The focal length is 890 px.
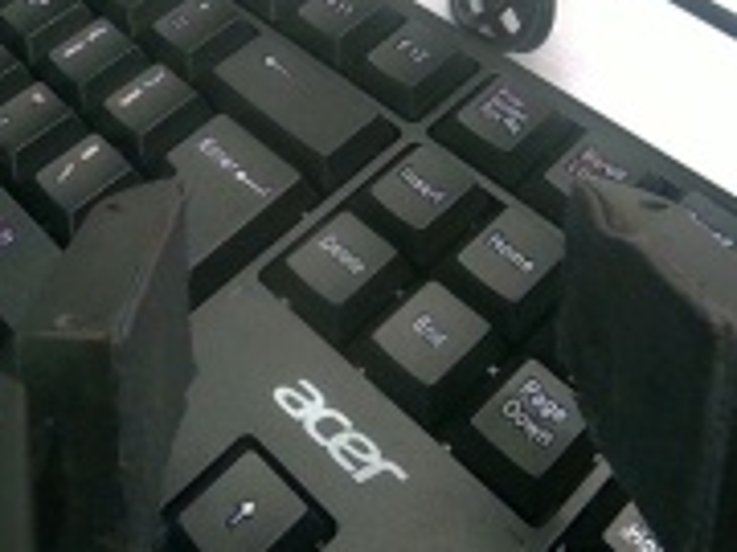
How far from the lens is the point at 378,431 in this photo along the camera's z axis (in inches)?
5.22

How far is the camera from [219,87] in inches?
6.44

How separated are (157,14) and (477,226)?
0.264 ft

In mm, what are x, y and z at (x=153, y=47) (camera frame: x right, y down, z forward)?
(-43, -46, 172)

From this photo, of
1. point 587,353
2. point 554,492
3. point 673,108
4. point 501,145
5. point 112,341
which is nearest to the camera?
point 112,341

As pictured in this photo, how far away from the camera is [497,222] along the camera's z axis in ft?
0.478

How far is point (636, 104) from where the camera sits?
0.187m

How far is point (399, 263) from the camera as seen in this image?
0.143 m

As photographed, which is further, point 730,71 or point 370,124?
point 730,71

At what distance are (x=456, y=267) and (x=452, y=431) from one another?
26 mm

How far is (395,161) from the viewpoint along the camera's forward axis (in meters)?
0.153

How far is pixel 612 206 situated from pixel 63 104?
0.386 ft

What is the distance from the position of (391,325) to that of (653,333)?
58 mm

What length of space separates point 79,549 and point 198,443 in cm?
5.7

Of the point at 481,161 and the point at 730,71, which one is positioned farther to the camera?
the point at 730,71

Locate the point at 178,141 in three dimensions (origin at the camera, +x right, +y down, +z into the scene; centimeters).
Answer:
(-3.5, -2.5, 15.9)

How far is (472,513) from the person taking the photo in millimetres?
126

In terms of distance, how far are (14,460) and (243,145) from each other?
0.100 m

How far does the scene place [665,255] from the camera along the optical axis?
0.082 meters

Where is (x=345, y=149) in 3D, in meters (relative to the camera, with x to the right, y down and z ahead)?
(-0.004, -0.022, 0.155)

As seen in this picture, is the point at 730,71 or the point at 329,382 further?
the point at 730,71

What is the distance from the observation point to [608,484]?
12.8 centimetres

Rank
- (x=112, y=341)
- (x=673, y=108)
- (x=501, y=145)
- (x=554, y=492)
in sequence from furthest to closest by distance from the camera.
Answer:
(x=673, y=108) > (x=501, y=145) > (x=554, y=492) > (x=112, y=341)
